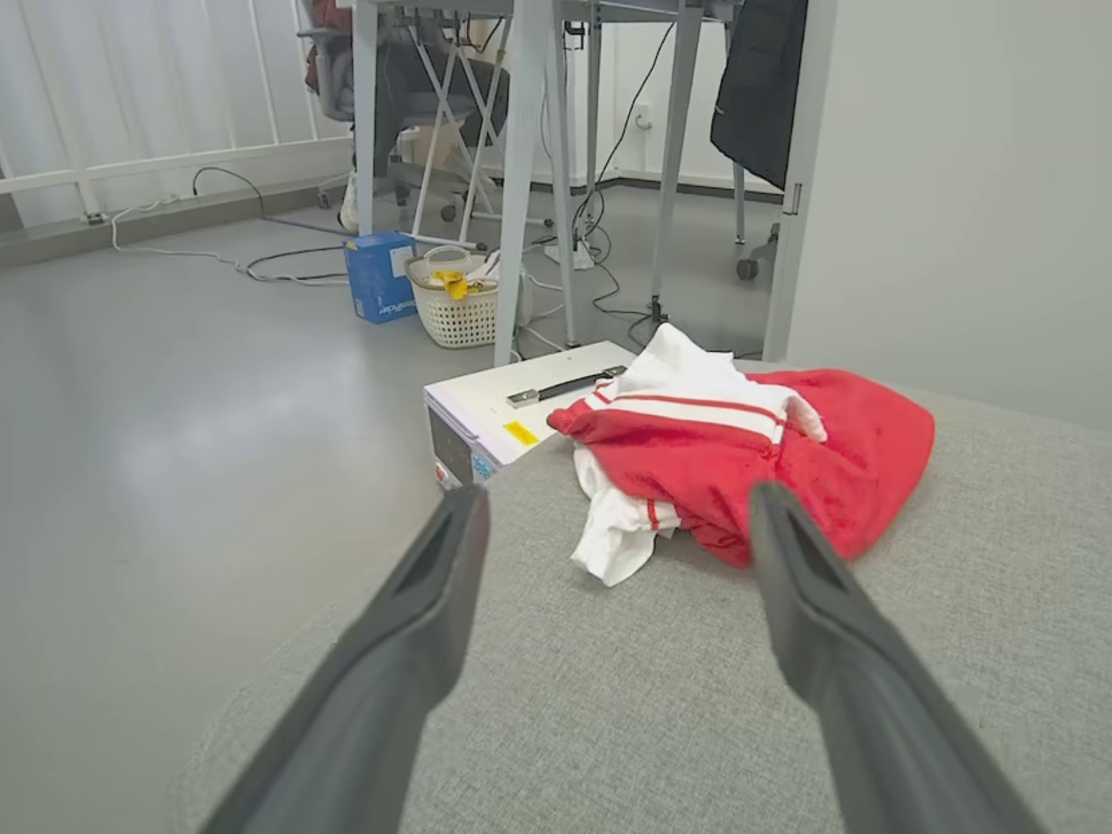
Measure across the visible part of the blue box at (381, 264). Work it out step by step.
True size ~ 18.5 cm
Endpoints: (376, 233), (390, 319)
Size in the image = sqrt((390 - 376)**2 + (319 - 233)**2) = 87 px
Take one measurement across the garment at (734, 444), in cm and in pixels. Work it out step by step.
True size ~ 18.9 cm
Endpoints: (576, 462), (931, 422)
Size in the image = sqrt((931 - 576)**2 + (462 - 422)**2) = 357 px
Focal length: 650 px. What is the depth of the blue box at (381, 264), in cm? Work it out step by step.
Depth = focal length * true size / size in the image = 650 * 18.5 / 87 = 138.2 cm
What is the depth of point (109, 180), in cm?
198.9
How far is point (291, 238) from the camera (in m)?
2.11
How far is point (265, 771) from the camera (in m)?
0.06
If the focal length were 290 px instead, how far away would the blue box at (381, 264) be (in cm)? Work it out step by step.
Depth = focal length * true size / size in the image = 290 * 18.5 / 87 = 61.7 cm
